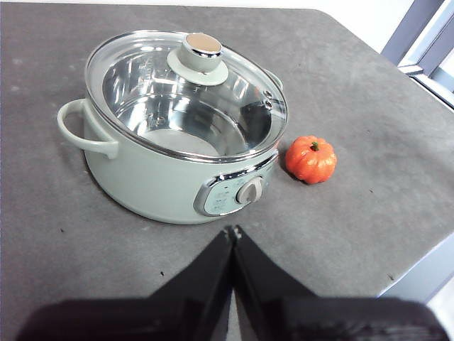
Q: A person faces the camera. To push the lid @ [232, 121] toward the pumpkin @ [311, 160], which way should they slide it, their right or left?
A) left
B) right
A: A
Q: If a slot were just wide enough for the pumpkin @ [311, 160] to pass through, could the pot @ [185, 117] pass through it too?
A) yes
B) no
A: B
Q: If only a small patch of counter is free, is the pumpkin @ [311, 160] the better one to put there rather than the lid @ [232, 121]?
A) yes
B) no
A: A
